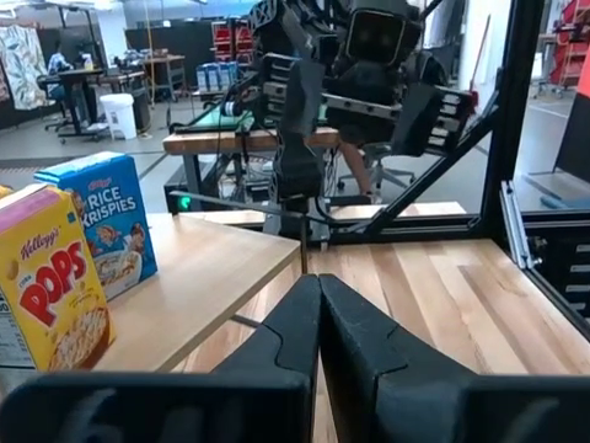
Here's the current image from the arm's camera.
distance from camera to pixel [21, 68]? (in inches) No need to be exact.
194 inches

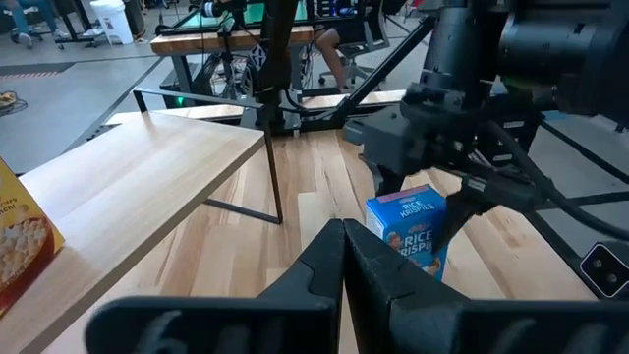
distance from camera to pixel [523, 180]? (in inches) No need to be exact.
9 inches

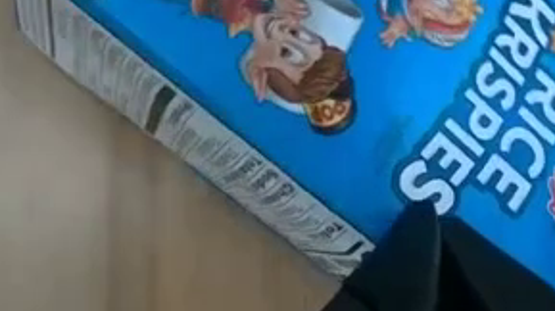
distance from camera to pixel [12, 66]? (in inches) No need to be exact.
5 inches

